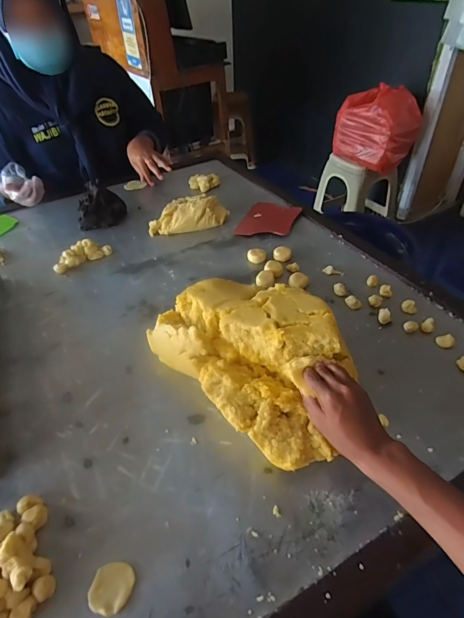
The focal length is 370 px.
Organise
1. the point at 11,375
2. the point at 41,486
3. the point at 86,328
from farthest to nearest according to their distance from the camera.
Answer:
the point at 86,328, the point at 11,375, the point at 41,486

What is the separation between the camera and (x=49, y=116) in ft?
3.458

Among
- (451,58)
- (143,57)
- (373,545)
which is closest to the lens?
(373,545)

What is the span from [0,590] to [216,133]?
2.312 m

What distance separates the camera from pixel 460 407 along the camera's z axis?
21.51 inches

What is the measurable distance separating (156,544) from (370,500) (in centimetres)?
26.1

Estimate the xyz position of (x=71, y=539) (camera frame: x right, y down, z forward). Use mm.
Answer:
(-191, 274, 444)

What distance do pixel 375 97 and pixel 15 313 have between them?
170.3 cm

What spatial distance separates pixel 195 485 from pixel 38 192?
2.832 ft

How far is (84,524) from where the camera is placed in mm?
456

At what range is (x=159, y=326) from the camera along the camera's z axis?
605 millimetres

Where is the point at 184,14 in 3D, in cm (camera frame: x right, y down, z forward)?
(-22.5, -140.1, 177.7)

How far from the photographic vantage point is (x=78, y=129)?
1.087 m

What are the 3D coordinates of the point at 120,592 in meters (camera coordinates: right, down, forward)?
(-0.119, 0.302, 0.397)

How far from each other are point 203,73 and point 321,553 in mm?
2221

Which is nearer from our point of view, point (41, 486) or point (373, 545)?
point (373, 545)

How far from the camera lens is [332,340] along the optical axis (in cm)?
51.5

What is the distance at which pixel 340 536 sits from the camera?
43.0 cm

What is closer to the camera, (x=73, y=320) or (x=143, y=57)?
(x=73, y=320)

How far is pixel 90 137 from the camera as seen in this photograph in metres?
1.115

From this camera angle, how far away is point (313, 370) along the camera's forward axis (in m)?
0.481

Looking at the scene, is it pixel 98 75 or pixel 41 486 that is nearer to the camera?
pixel 41 486

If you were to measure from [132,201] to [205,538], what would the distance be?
0.907 meters
